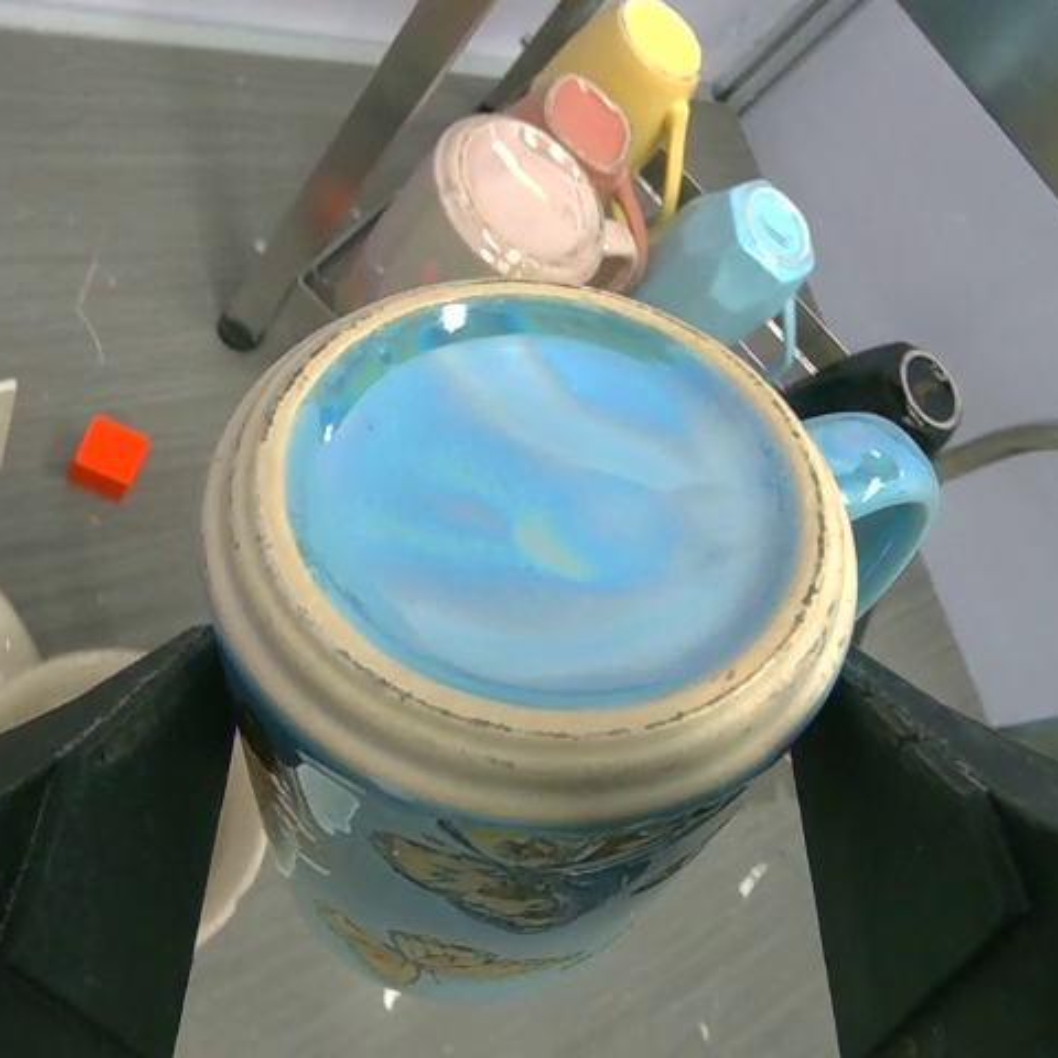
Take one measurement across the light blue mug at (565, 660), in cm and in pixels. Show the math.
Real size ≈ 7.3 cm
Edge pixels: (220, 445), (753, 777)
Size in pixels = √((753 − 220)² + (777 − 445)²) = 628 px
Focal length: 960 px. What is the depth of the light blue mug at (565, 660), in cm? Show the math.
Distance from the camera = focal length × real size ÷ size in pixels = 960 × 7.3 ÷ 628 = 11.2 cm
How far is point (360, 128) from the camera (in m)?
0.363
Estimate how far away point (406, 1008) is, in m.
0.432
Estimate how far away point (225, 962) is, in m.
0.400
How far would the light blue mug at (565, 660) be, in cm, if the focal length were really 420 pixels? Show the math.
Distance from the camera = focal length × real size ÷ size in pixels = 420 × 7.3 ÷ 628 = 4.9 cm
